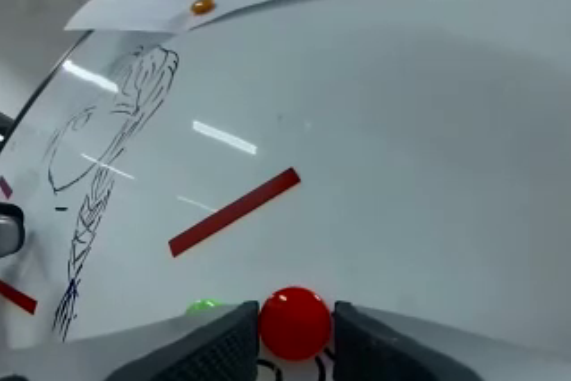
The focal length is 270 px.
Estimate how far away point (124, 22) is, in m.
0.260
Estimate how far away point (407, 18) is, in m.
0.198
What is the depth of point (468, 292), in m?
0.098
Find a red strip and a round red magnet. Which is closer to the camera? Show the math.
Red strip: pixel (287, 181), depth ≈ 14.2 cm
Round red magnet: pixel (294, 326), depth ≈ 10.5 cm
Depths: 10.5 < 14.2
Answer: round red magnet
